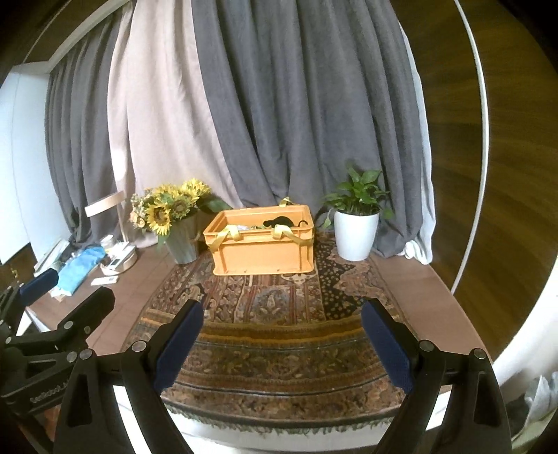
Which image half, left or right, should the arm drop a lid in so it shares a side with the grey vase?
Left.
Setting something down next to the grey vase but not between the white potted plant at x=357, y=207 and the grey vase, which side of the grey vase should it go, left or right?
Left.
